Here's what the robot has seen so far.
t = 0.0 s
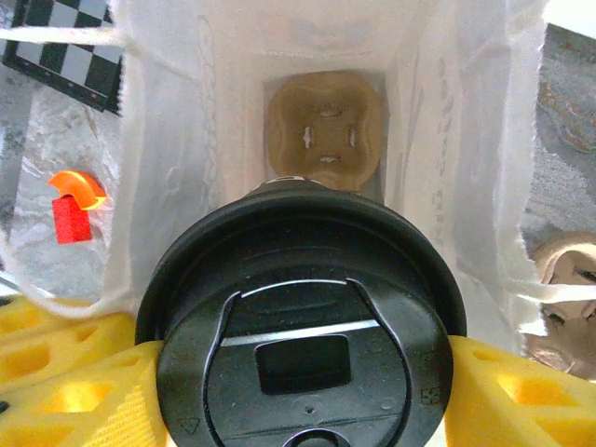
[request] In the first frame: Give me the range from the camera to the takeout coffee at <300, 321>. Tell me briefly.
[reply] Approximately 3.0 inches.
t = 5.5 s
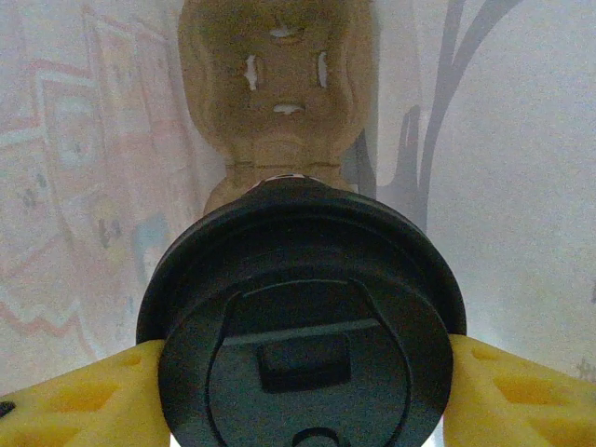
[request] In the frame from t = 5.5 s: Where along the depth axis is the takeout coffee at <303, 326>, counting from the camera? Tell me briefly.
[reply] Depth: 3.0 inches.
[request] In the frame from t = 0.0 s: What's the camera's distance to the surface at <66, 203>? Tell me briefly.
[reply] 18.9 inches or so.
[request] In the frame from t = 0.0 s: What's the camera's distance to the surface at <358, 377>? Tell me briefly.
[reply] It's about 3.2 inches away.
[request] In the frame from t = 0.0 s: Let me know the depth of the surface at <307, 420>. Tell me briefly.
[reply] It's about 3.2 inches away.
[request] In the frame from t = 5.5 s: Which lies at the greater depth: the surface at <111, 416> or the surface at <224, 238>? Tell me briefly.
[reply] The surface at <224, 238>.
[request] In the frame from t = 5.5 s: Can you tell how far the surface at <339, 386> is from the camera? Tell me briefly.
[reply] Somewhere near 3.2 inches.
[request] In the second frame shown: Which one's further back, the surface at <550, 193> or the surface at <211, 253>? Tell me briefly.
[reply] The surface at <550, 193>, I'd say.
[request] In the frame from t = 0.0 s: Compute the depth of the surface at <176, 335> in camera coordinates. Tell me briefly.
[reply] The surface at <176, 335> sits about 3.0 inches away.
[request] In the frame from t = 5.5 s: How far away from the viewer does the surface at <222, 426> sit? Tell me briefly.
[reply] Around 3.2 inches.
